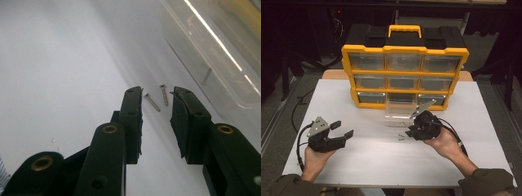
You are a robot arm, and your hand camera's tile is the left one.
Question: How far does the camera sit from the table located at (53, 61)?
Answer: 22.1 cm

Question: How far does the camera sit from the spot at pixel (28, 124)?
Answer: 20.2 cm

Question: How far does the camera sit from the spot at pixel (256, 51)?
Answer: 20.2 cm

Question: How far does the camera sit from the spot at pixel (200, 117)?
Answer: 7.2 cm

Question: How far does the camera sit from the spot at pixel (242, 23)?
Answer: 20.7 cm

